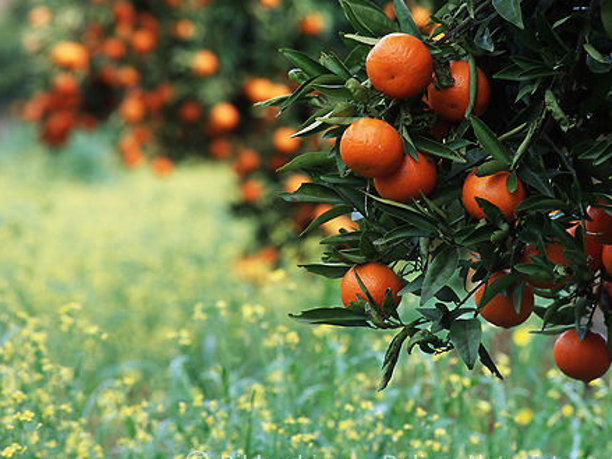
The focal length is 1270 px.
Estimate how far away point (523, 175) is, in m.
1.228
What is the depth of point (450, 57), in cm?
125.5
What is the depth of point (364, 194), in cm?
131.9
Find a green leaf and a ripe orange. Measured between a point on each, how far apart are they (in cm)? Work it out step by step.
Green leaf: at (332, 317), depth ~ 131.1 cm
Ripe orange: at (399, 66), depth ~ 118.6 cm
Offset in the image plane ~ 25.5 cm
Depth offset = 131.1 - 118.6 = 12.5 cm
Straight-line distance = sqrt(offset in the image plane**2 + depth offset**2) = sqrt(25.5**2 + 12.5**2) = 28.4 cm
